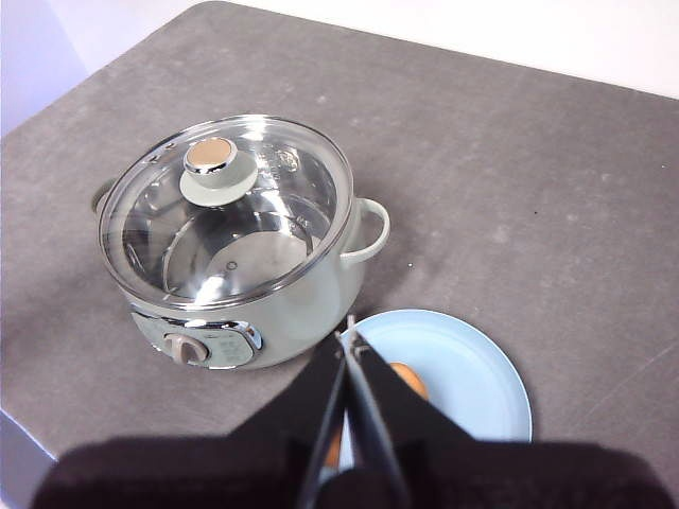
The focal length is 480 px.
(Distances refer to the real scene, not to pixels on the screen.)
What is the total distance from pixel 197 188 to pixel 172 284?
12.8 centimetres

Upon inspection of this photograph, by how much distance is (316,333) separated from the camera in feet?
1.504

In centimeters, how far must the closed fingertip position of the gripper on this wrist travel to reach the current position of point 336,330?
37.2

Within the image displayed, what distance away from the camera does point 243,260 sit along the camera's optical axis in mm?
554

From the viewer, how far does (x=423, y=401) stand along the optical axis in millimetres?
93

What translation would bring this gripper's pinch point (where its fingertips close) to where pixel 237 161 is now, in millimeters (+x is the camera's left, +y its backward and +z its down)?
(94, -272, -103)

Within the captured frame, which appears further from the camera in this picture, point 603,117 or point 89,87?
point 89,87

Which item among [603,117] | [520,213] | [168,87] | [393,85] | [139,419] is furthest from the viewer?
[168,87]

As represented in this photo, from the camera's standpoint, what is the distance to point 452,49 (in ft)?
2.673

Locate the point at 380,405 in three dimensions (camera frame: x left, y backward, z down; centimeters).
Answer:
(-0.6, -8.9, 2.9)

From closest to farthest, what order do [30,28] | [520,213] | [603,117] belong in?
[520,213]
[603,117]
[30,28]

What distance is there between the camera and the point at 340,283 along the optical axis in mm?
440

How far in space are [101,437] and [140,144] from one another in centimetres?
44.6

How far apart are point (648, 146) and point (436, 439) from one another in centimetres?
68.4

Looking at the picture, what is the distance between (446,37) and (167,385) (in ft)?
2.253

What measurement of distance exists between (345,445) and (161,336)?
18.8 cm

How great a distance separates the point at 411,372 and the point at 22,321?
0.451 metres

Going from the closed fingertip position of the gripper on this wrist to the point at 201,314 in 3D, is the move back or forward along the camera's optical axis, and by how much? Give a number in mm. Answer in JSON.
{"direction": "forward", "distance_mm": 248}

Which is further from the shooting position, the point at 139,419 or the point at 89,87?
the point at 89,87

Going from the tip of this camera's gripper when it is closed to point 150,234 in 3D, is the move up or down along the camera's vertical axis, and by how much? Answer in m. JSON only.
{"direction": "up", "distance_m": 0.044}

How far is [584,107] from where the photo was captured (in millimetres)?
684

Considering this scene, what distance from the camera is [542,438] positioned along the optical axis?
425 mm

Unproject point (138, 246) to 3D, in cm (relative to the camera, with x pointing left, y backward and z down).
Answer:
(20.5, -46.9, -0.6)

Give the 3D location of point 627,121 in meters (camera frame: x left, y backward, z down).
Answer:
(-0.382, -0.657, -0.180)

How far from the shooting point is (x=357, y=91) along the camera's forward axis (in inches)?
30.11

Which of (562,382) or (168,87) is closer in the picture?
(562,382)

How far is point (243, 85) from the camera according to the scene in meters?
0.808
